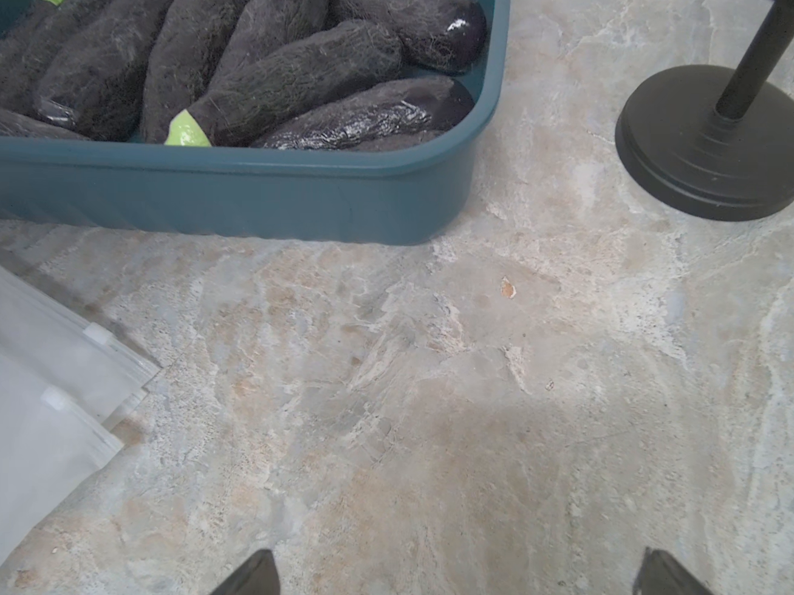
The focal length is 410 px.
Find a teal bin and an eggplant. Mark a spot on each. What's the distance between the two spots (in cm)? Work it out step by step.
Teal bin: pixel (392, 197), depth ≈ 17.8 cm
Eggplant: pixel (327, 65), depth ≈ 23.2 cm
Gap across the image ≈ 9.8 cm
Depth gap = 23.2 − 17.8 = 5.4 cm
Total distance = √(gap across the image² + depth gap²) = √(9.8² + 5.4²) = 11.2 cm
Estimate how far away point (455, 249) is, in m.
0.23
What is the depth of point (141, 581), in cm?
16.4
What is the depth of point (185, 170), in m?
0.16
